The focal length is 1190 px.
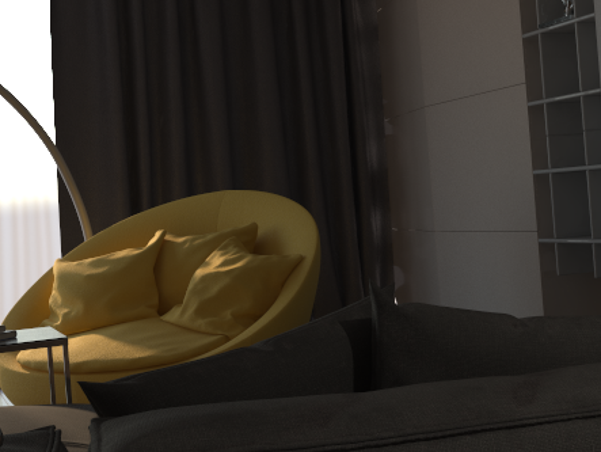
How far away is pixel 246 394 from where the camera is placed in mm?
1645

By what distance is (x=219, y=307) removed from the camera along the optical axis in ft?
16.4

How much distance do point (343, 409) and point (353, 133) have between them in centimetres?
617

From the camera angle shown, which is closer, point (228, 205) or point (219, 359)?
point (219, 359)

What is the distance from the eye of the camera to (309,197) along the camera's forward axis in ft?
24.4

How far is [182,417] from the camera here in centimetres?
142

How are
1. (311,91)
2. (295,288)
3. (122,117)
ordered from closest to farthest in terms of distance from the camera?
(295,288) < (122,117) < (311,91)

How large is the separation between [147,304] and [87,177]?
1771 millimetres

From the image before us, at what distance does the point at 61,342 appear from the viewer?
388 cm

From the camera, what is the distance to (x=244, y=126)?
24.1ft

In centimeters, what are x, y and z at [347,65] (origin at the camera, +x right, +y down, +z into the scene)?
(30, -101, 754)

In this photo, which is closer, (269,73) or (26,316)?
(26,316)

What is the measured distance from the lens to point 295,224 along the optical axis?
17.5ft

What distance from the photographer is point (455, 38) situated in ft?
20.2

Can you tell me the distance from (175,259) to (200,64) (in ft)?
6.75

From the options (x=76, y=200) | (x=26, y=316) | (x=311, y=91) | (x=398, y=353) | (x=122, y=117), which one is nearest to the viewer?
(x=398, y=353)

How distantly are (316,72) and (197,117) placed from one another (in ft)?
2.71

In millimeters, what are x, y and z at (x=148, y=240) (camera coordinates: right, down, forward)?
(-714, 68, 5831)

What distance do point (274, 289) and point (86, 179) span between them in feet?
7.27

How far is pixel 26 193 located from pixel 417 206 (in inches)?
88.7

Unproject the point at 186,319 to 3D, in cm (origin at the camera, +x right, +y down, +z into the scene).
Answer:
(-46, 38, 502)

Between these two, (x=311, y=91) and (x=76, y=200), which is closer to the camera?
(x=76, y=200)

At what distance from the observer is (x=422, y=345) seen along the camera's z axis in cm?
167
